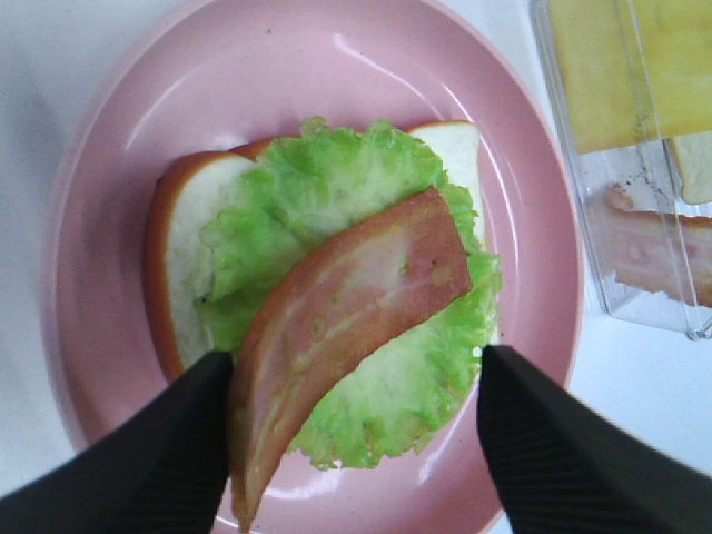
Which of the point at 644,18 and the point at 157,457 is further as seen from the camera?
the point at 644,18

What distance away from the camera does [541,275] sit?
0.814 feet

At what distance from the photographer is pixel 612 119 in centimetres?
26.4

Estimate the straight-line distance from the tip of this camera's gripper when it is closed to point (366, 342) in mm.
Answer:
27

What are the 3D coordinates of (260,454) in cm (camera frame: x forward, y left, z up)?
(11.1, 1.9, -4.3)

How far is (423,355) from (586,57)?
16.9 centimetres

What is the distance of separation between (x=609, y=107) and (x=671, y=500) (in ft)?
0.77

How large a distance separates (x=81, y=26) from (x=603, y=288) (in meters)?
0.28

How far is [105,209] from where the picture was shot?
15.6cm

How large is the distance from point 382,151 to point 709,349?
31.9cm

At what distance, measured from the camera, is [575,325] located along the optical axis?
24.1cm

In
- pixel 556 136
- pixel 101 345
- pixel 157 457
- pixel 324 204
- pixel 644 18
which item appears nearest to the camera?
pixel 157 457

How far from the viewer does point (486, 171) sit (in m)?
0.24

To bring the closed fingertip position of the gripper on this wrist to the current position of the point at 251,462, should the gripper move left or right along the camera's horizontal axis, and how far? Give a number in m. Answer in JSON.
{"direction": "left", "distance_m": 0.020}

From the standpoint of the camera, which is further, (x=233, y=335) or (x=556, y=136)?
(x=556, y=136)

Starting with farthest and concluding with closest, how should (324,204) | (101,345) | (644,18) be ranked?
(644,18)
(324,204)
(101,345)

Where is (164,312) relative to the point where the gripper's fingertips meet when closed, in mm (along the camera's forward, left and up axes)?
(30, 52, 13)

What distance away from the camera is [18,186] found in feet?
0.51

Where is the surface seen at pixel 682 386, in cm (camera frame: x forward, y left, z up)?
(35.9, -21.2, -9.3)

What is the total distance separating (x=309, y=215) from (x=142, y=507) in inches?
4.41

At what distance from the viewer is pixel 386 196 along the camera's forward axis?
0.19 meters

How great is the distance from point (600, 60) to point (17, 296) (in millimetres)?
255

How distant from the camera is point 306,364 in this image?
0.429 ft

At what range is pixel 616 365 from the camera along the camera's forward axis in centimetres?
31.7

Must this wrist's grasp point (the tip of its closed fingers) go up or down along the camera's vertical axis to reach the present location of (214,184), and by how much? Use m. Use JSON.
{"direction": "up", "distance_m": 0.049}

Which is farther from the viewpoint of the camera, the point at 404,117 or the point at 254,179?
the point at 404,117

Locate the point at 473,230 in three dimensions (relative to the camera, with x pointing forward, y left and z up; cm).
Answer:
(21.4, -4.6, 0.5)
